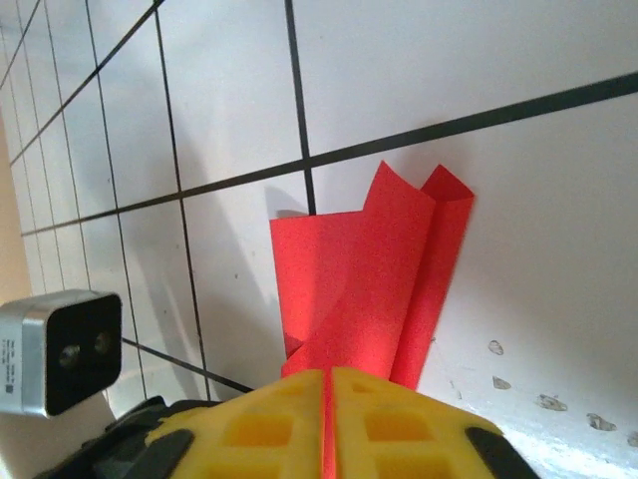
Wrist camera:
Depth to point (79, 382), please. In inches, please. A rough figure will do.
6 in
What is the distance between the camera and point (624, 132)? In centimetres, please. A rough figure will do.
8 cm
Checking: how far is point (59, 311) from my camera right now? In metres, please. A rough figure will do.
0.15 m
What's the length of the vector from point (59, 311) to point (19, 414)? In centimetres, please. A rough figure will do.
4 cm
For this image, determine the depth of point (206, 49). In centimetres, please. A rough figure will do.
18 cm
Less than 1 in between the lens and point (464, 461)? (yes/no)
No
